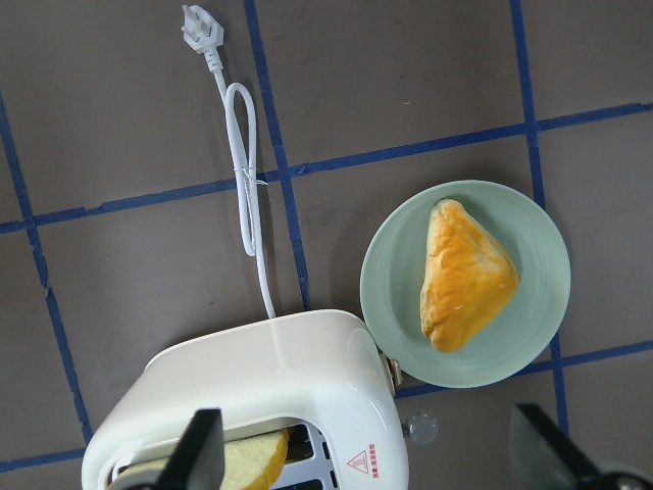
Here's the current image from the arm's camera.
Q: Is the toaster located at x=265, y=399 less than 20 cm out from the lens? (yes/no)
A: no
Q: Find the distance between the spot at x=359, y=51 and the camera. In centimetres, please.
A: I'd estimate 42.9 cm.
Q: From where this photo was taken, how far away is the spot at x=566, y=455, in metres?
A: Depth: 0.113 m.
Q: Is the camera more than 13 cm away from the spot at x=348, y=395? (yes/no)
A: yes
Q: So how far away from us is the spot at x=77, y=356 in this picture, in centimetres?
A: It's 47.1 cm away.
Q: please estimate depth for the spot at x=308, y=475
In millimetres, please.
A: The camera is 321 mm from the spot at x=308, y=475.
